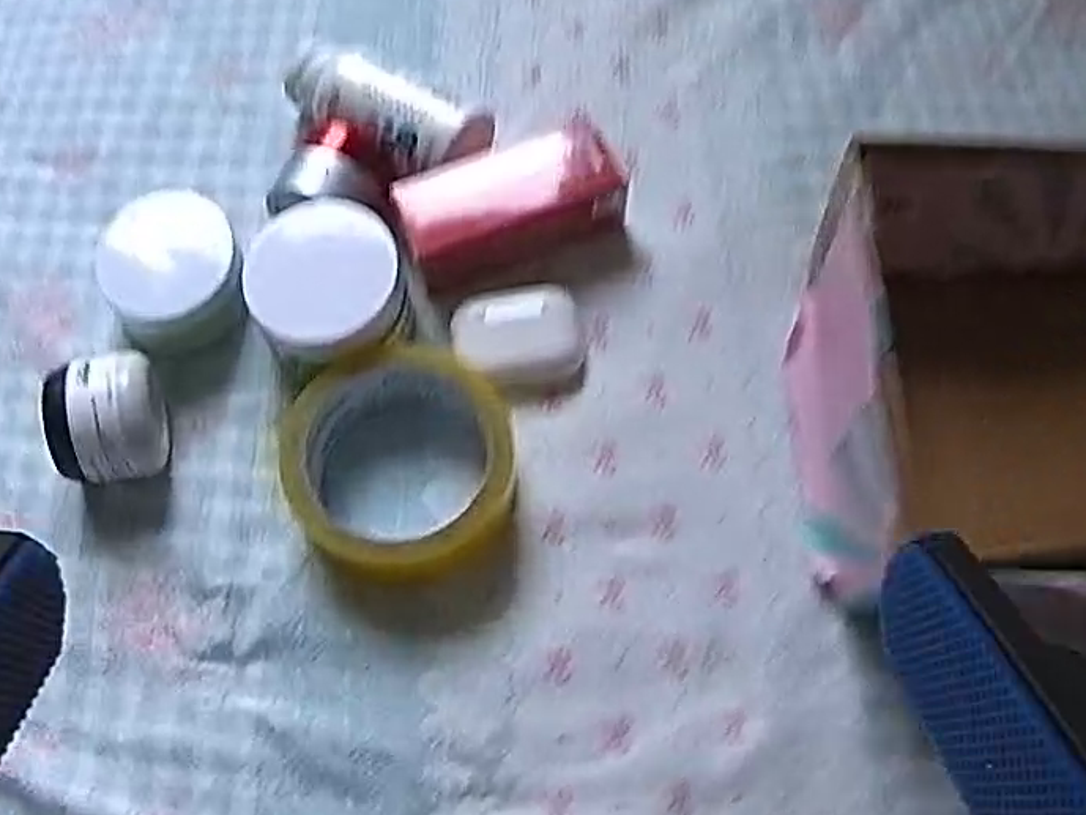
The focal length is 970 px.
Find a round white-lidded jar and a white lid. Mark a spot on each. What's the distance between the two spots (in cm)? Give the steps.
Round white-lidded jar: pixel (163, 254), depth ≈ 44.3 cm
White lid: pixel (320, 268), depth ≈ 40.7 cm
Difference in the image plane ≈ 8.2 cm
Depth difference = 44.3 - 40.7 = 3.6 cm
Total distance = sqrt(difference in the image plane^2 + depth difference^2) = sqrt(8.2^2 + 3.6^2) = 9.0 cm
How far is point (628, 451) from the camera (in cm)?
41.0
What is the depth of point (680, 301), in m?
0.442
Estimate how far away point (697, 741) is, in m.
0.343
